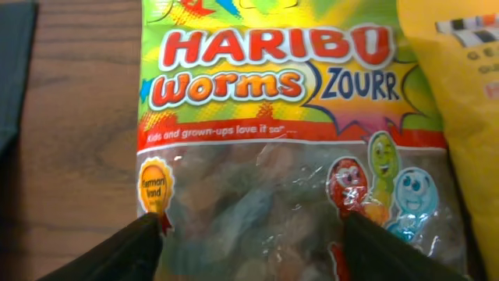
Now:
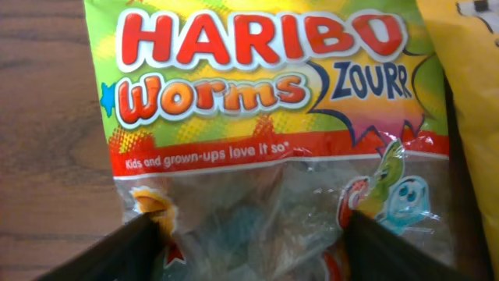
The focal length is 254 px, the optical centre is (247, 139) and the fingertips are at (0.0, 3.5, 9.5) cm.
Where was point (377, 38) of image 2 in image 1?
[367, 51]
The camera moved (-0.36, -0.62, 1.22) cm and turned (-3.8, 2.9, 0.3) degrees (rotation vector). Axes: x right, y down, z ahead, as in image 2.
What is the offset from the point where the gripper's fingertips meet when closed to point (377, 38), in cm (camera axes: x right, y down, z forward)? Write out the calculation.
Match in image 1: (367, 51)
Lens distortion: small
Without the rotation = (367, 51) rotated by (3.8, -2.9, -0.3) degrees = (354, 33)
Shift in x = 354 − 377 = -23 px
Pixels from centre = 354 − 247 = 107 px
Depth = (focal length × move right − pixels from centre × move ahead) / shift = (254 × (-0.36) − 107 × 1.22) / (-23) = (-91.44 − 130.54) / (-23) = -221.98 / (-23) = 9.7 cm
Right of the camera = (x − centre x) × depth / focal length = (377 − 247) × 9.7 / 254 = 5.0 cm
Down from the camera = (y − centre y) × depth / focal length = (38 − 139) × 9.7 / 254 = -3.9 cm
Offset = (right, down, depth) − fingertips = (5.0, -3.9, 9.7) − (0.0, 3.5, 9.5) = (5.0, -7.4, 0.2) cm
Is that point where the fingertips would close? no
